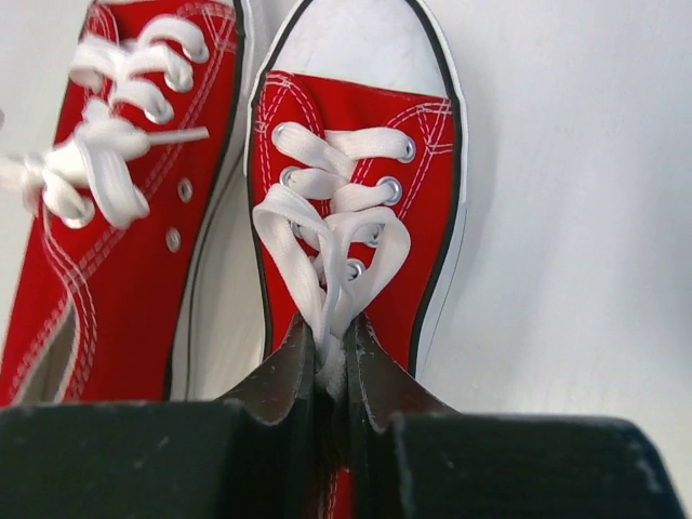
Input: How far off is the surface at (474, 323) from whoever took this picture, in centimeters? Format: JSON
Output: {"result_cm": 17.5}
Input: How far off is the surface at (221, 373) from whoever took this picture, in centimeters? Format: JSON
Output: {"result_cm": 18.4}
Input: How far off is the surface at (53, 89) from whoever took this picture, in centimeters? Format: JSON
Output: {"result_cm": 22.2}
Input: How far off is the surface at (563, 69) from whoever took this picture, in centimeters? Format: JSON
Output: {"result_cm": 19.0}
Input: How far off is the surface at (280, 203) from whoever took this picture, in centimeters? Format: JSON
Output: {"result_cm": 12.4}
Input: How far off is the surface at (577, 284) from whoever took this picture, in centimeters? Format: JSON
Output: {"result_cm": 17.3}
